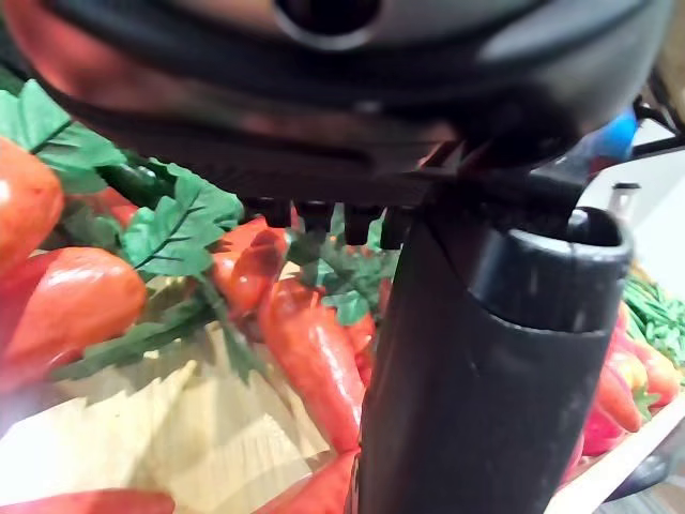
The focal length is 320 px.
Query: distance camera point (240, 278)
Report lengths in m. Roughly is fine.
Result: 0.16 meters
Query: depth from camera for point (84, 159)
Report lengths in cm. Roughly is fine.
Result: 13 centimeters
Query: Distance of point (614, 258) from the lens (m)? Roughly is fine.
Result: 0.04 meters
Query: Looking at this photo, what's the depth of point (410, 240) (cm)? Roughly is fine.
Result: 6 centimeters
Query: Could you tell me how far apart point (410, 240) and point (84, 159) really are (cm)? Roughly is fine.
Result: 14 centimeters
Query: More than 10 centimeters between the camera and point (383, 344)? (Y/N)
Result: N
